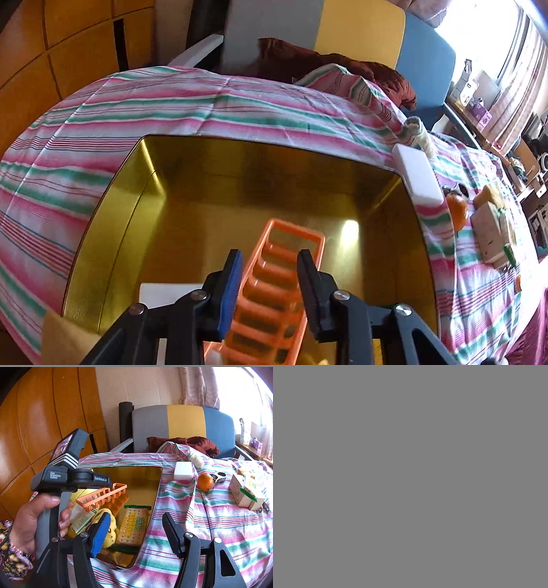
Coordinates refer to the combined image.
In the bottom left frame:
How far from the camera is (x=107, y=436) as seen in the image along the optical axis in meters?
1.38

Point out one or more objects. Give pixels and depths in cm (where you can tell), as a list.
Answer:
- yellow plush toy (111, 530)
- gold tin container (153, 496)
- white block (183, 471): 29.8 cm
- multicoloured chair (184, 423): 77.9 cm
- cracker packet (134, 525): 18.7 cm
- orange plastic rack (102, 494)

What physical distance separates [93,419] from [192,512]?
4.500 feet

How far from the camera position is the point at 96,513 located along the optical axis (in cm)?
20.1

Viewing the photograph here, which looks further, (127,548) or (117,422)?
(117,422)

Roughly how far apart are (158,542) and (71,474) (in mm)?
183

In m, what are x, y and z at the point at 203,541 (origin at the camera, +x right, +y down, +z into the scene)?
(0.058, 0.048, 0.067)

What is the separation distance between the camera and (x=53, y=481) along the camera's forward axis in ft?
0.30

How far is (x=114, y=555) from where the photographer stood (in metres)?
0.16

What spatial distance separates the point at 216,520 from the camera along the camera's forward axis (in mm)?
175

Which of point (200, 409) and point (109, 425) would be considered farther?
point (109, 425)

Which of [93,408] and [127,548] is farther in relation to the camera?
[93,408]

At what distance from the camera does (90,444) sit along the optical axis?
3.584 feet

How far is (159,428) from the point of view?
0.89 m

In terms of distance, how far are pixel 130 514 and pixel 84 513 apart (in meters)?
0.10

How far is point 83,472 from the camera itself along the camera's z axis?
128 millimetres

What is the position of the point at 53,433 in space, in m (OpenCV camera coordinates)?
(-0.698, -0.452, 0.605)

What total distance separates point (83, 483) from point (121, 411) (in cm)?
122.8
